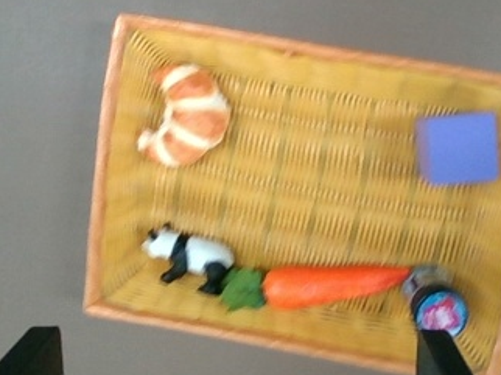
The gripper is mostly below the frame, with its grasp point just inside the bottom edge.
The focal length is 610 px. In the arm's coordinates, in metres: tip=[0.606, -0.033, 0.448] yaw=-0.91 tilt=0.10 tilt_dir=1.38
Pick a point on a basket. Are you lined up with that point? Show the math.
Basket: at (311, 181)
Where the gripper would land: (296, 192)
Offset right in the picture ≈ 0.016 m
Offset up in the picture ≈ 0.011 m
Picture right, in the arm's axes = (cos(yaw), sin(yaw)) = (cos(-0.91), sin(-0.91)) = (0.614, -0.790)
Picture up, in the arm's axes = (-sin(yaw), cos(yaw)) = (0.790, 0.614)
Move = offset right × picture right + offset up × picture up = 0.016 × (0.614, -0.790) + 0.011 × (0.790, 0.614) = (0.019, -0.006) m
Goal = tip + move = (0.606, -0.033) + (0.019, -0.006) = (0.625, -0.039) m
Distance to move = √(0.019² + (-0.006)²) = 0.01992 m
Lined up (within 0.02 m)? 0.01992 < 0.02, so yes
